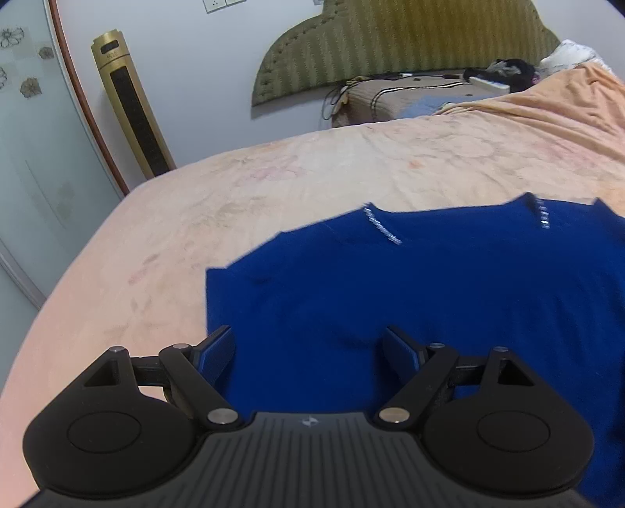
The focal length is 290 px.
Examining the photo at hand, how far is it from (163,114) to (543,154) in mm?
1325

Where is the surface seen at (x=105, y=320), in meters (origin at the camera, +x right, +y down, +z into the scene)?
(-0.220, 0.066, 0.255)

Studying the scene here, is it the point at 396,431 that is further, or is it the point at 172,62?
the point at 172,62

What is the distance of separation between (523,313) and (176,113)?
4.408 ft

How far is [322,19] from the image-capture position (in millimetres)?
899

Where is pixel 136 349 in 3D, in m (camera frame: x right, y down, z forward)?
(-0.153, 0.079, 0.218)

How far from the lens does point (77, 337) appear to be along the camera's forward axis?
244 mm

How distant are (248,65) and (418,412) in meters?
1.296

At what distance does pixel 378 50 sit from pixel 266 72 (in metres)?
0.499

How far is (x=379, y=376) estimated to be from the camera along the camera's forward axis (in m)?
0.147

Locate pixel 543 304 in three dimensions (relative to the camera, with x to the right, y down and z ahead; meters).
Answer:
(0.160, 0.031, 0.150)

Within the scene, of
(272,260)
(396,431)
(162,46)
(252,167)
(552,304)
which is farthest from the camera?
(162,46)

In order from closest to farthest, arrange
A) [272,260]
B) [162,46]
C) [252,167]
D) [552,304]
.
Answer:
[552,304], [272,260], [252,167], [162,46]

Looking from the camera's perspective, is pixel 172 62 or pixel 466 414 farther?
pixel 172 62

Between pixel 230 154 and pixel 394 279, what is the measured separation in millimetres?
457

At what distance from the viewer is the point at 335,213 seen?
301 mm

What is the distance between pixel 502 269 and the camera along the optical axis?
18.6 centimetres

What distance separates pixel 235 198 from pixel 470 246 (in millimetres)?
293

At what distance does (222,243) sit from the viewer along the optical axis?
30.7 cm

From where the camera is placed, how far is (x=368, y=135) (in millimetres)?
452

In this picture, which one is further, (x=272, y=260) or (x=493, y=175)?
(x=493, y=175)

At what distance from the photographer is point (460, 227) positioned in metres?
0.236

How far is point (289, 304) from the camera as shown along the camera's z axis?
0.653 ft
